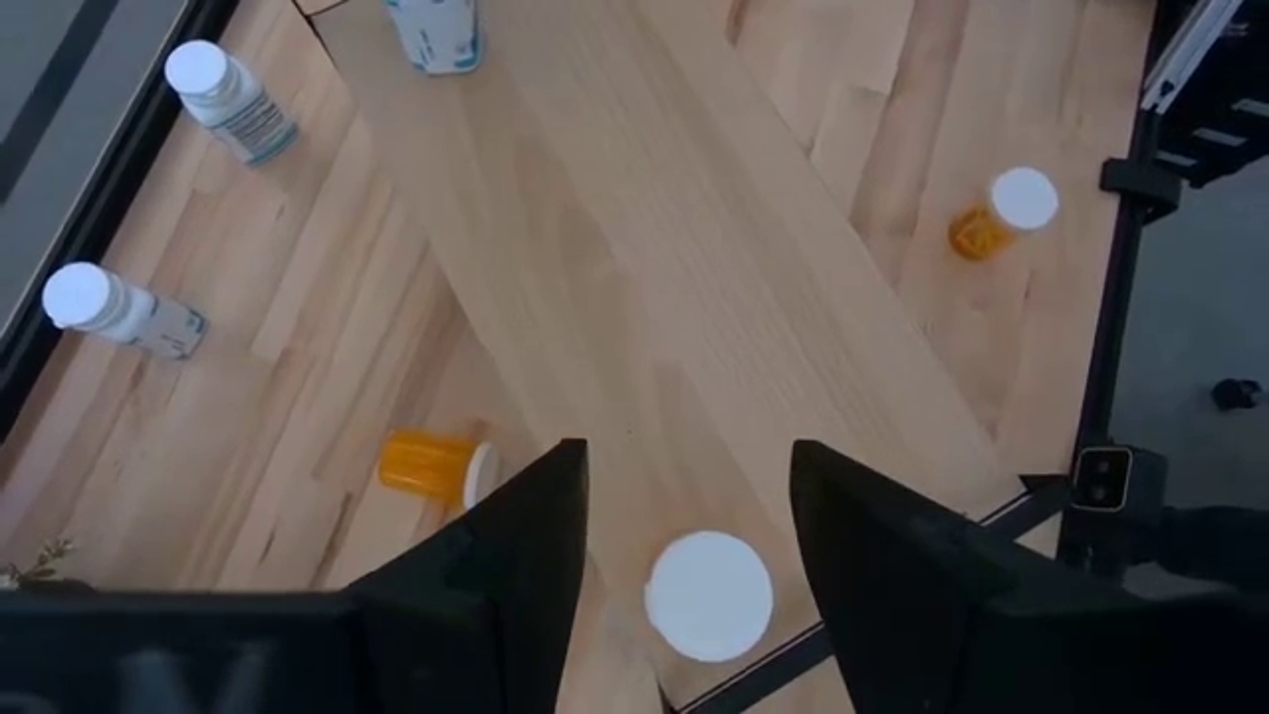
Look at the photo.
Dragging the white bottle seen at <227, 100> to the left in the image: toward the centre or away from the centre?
away from the centre
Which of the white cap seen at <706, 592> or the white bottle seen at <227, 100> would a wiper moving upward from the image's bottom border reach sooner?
the white cap
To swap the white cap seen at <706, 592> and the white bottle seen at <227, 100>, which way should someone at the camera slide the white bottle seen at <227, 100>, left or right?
right
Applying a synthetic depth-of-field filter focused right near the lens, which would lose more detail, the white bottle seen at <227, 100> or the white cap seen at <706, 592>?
the white bottle
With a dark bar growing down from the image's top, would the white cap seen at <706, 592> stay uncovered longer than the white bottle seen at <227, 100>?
yes
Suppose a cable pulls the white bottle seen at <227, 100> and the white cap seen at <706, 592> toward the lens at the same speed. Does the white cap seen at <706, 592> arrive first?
yes
